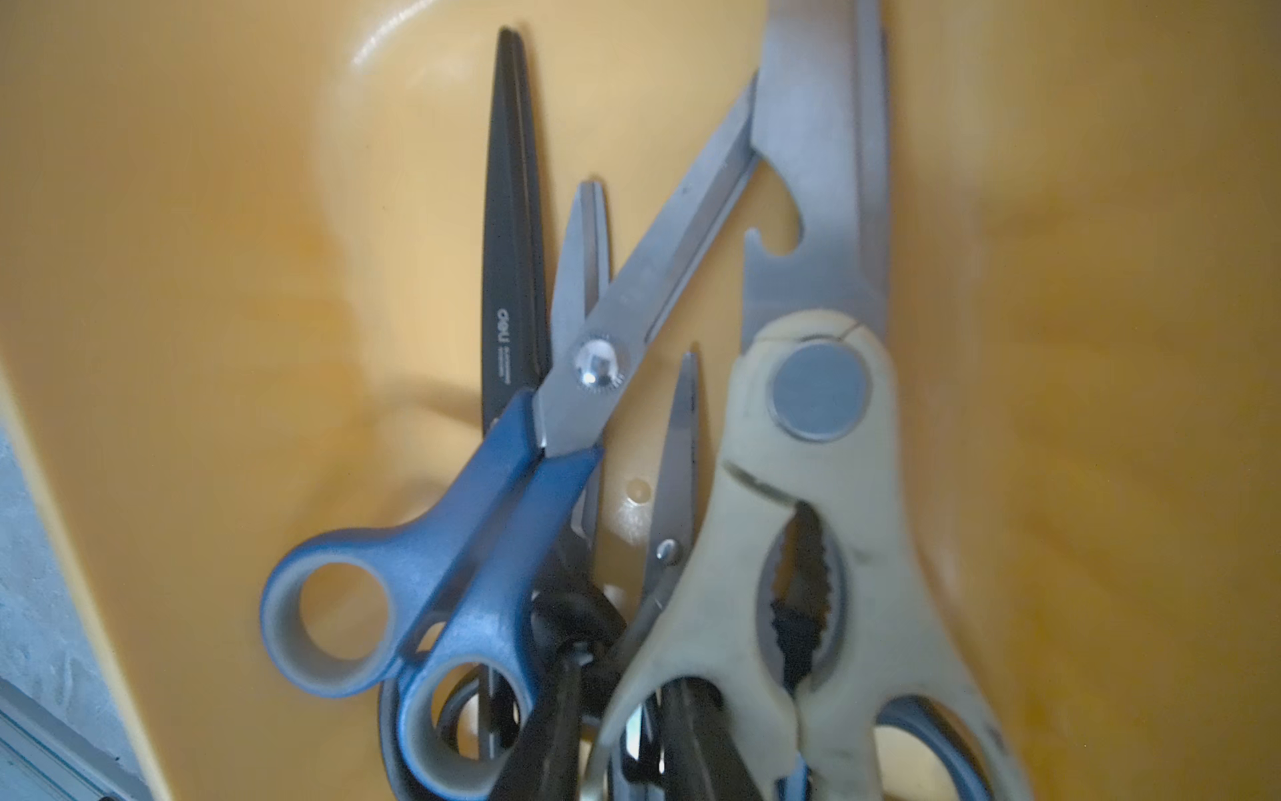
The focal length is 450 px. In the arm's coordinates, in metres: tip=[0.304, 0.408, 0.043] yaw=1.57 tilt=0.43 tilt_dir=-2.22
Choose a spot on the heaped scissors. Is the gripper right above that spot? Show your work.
Heaped scissors: at (811, 426)
Going straight down, the gripper lands at: (628, 673)
Gap right in the picture ≈ 0.032 m
Gap up in the picture ≈ 0.053 m
Picture right, in the arm's axes = (cos(yaw), sin(yaw)) = (cos(1.57), sin(1.57)) = (0.001, 1.000)
Picture up, in the arm's axes = (-sin(yaw), cos(yaw)) = (-1.000, 0.001)
Move = gap right * picture right + gap up * picture up = 0.032 * (0.001, 1.000) + 0.053 * (-1.000, 0.001) = (-0.053, 0.032) m
New position = tip + move = (0.304, 0.408) + (-0.053, 0.032) = (0.251, 0.440) m
Distance to move = sqrt((-0.053)^2 + 0.032^2) = 0.062 m
Lined up (within 0.02 m)? 0.062 >= 0.02, so no
